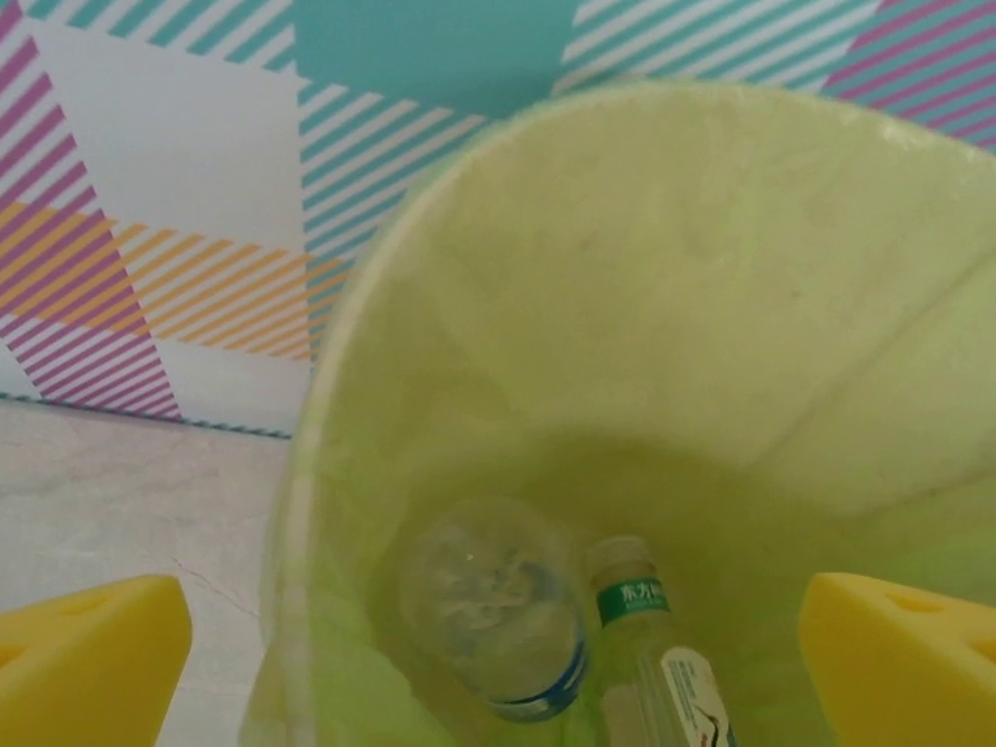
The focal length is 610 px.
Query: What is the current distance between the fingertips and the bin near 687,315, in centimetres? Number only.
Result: 17.1
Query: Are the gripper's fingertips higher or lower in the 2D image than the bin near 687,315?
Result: lower
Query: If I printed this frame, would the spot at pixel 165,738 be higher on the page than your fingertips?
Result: no
